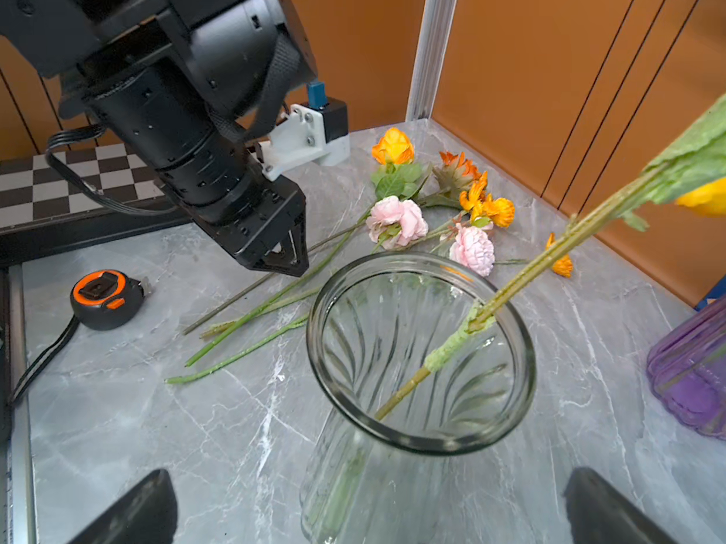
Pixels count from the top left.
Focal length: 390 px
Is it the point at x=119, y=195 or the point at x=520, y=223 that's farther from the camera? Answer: point at x=520, y=223
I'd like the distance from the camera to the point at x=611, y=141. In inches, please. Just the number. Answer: 22.9
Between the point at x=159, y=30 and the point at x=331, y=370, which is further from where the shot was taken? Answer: point at x=159, y=30
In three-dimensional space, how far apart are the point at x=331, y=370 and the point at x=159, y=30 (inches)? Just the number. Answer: 7.2
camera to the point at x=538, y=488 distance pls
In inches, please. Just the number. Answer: 13.6
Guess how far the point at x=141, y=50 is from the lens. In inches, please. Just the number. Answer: 8.0
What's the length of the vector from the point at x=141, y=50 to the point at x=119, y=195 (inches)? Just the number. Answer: 13.5
